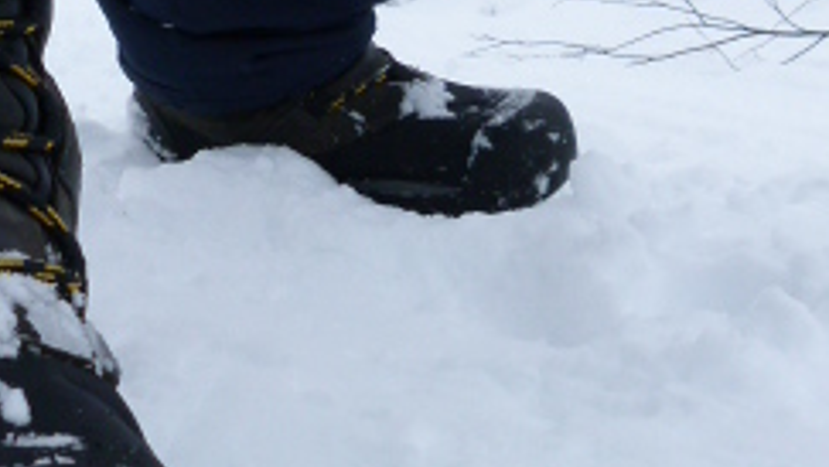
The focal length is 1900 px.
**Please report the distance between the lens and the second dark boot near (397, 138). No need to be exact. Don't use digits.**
Eighty-seven centimetres

